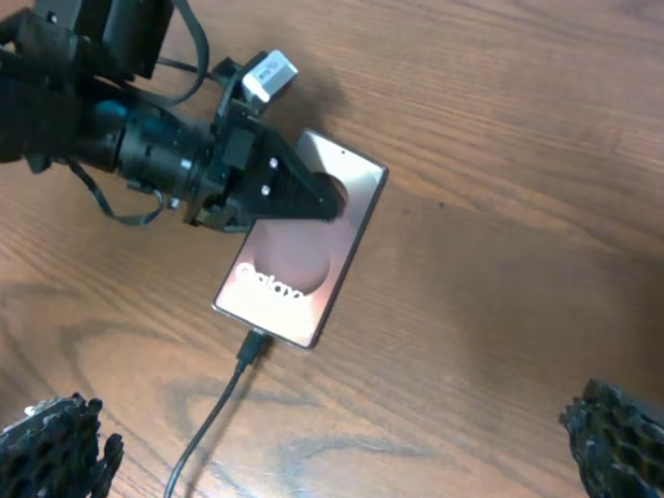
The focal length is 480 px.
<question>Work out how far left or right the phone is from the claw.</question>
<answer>Left by 3.4 cm</answer>
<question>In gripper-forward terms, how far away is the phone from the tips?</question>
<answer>Approx. 24.5 cm</answer>
